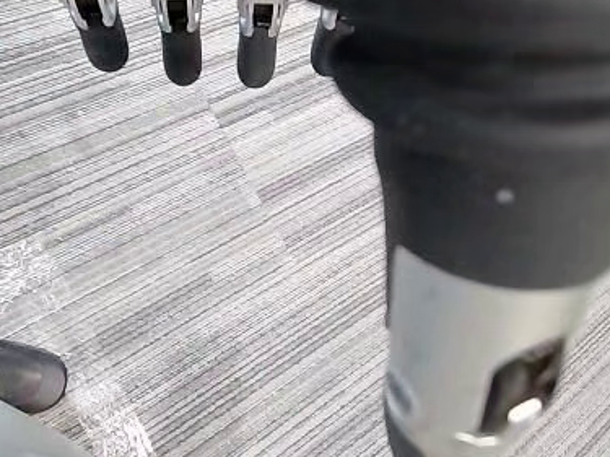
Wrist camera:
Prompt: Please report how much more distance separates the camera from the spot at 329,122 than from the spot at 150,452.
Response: 14.9 centimetres.

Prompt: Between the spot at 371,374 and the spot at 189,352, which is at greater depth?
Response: The spot at 371,374 is farther.

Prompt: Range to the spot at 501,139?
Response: I'd say 6.3 centimetres.

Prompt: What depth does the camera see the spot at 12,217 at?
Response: 50.4 centimetres, roughly.

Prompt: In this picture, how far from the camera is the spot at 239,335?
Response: Roughly 59.9 centimetres from the viewpoint.

